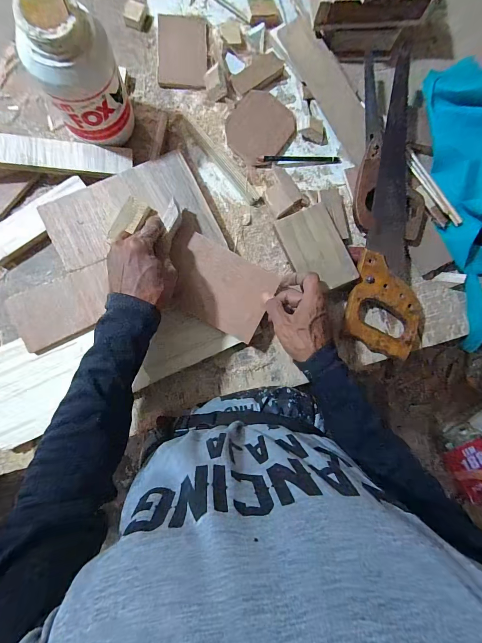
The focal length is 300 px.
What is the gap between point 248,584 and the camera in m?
0.156

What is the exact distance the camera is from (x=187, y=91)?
0.471 metres

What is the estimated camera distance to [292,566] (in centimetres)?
16.4

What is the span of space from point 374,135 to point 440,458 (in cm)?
132.4

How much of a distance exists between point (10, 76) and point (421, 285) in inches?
27.63

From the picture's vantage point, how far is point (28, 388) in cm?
41.4

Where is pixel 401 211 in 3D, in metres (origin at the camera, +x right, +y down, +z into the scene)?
(0.239, -0.163, 0.449)

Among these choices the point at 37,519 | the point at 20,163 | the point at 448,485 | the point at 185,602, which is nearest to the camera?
the point at 185,602

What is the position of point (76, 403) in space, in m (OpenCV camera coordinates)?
(-0.168, 0.084, 0.308)

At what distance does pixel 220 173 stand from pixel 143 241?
214mm

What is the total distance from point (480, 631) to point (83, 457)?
0.308 m

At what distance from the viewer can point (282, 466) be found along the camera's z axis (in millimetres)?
257

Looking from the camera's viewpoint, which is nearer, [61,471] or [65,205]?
[61,471]

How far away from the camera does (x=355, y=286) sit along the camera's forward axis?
451mm

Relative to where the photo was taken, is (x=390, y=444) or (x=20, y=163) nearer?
(x=390, y=444)

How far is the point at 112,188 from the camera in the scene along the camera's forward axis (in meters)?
0.427

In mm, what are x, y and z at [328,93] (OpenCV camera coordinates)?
(140, -365, 484)

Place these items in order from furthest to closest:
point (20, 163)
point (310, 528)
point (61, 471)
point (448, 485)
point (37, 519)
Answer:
point (448, 485) → point (20, 163) → point (61, 471) → point (37, 519) → point (310, 528)

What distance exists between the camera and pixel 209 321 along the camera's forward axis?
16.83 inches

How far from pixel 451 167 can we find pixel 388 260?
183mm

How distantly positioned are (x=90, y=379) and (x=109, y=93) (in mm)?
342

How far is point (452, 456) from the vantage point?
123.8 centimetres
